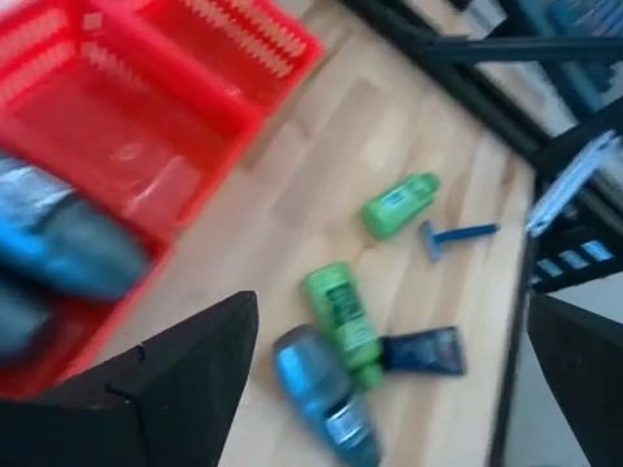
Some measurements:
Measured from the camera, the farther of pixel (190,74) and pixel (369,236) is pixel (369,236).
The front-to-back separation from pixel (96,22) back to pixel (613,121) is 13.2 cm.
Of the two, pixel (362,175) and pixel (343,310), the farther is pixel (362,175).
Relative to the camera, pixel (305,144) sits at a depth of 39.6 cm.
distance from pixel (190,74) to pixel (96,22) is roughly 6.9 cm
